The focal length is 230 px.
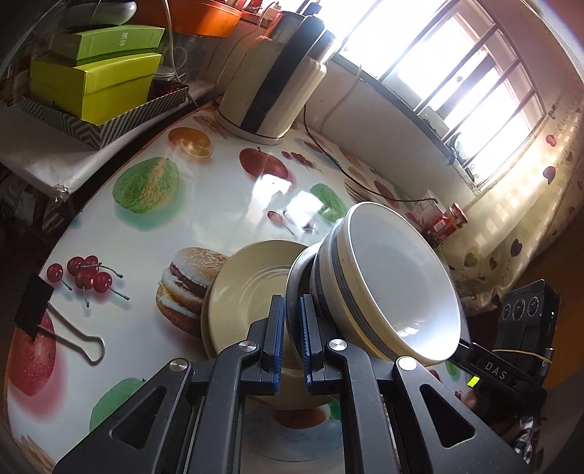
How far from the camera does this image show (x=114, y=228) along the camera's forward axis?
15.8cm

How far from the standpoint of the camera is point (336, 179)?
0.433 m

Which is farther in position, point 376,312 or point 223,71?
point 223,71

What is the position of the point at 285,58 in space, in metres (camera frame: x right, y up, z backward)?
(-0.005, 0.228, -0.205)

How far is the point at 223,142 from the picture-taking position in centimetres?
31.1

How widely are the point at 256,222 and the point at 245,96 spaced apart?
0.215 metres

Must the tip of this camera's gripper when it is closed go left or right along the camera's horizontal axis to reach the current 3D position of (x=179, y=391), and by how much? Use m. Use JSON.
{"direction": "left", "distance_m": 0.033}

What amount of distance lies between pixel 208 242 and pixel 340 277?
5.96 inches

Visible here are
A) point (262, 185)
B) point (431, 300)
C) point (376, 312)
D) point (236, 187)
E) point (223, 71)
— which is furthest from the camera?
point (223, 71)

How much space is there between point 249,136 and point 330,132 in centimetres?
31.0

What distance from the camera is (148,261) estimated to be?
164 mm

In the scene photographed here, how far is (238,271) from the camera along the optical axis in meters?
0.172

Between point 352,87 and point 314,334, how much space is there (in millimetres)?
597

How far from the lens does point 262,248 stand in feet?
0.634

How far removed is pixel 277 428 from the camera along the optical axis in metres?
0.137

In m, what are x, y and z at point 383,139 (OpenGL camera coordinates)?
(0.266, 0.302, -0.554)

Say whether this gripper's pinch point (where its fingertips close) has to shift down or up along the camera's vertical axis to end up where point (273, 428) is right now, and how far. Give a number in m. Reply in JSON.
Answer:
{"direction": "down", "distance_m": 0.115}

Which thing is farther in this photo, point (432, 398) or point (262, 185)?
point (262, 185)

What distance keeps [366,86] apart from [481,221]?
556mm

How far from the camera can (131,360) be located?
115 mm

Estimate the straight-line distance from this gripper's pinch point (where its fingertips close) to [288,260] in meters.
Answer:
0.079

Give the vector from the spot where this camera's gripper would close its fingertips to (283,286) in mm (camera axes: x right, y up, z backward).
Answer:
(-6, -2, -63)

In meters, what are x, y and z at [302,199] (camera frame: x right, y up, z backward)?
(0.018, 0.065, -0.325)

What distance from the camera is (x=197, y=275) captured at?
0.183 metres

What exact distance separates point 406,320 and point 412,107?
62.9 centimetres

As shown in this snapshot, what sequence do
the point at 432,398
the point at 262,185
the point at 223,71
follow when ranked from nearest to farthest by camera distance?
1. the point at 432,398
2. the point at 262,185
3. the point at 223,71

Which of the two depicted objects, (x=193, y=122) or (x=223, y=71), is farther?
(x=223, y=71)
